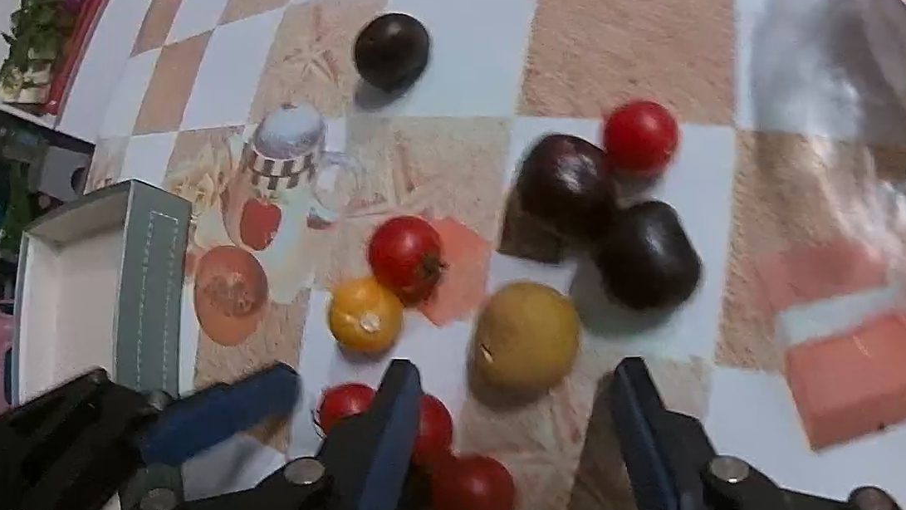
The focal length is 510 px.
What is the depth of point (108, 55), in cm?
120.4
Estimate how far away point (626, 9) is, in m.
0.145
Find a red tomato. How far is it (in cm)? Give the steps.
Position in the image: (639, 140)
Opposite edges: (640, 100), (640, 174)
Size in pixels = 174 − 100 = 74 px
True size ≈ 1.8 cm
Depth = focal length × true size ÷ size in pixels = 510 × 1.8 ÷ 74 = 12.4 cm
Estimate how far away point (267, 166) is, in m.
0.189
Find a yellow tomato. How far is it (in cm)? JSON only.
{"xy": [362, 309], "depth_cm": 13.6}
